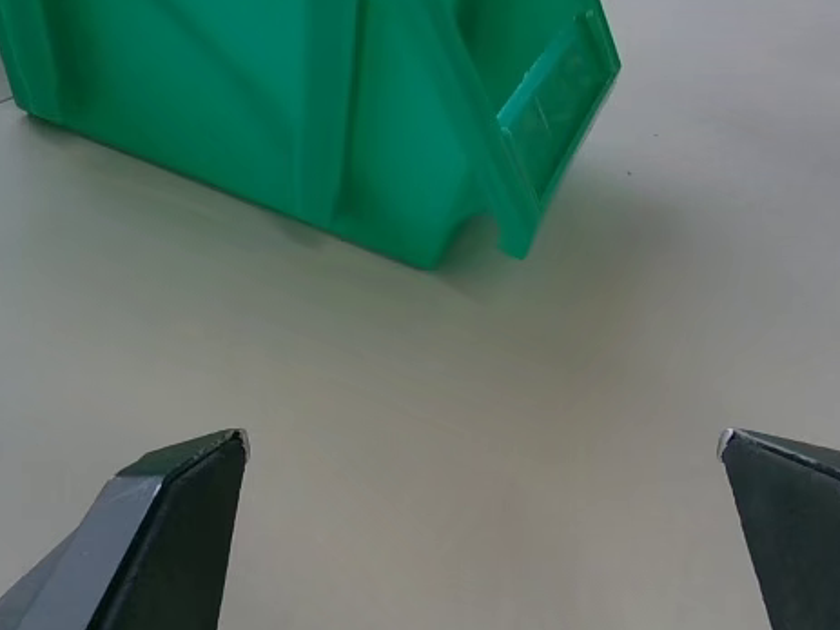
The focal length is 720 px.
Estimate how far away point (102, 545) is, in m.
0.07
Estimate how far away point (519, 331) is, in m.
0.20
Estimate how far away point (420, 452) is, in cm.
16.4
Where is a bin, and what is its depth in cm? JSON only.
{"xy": [303, 106], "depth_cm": 17.5}
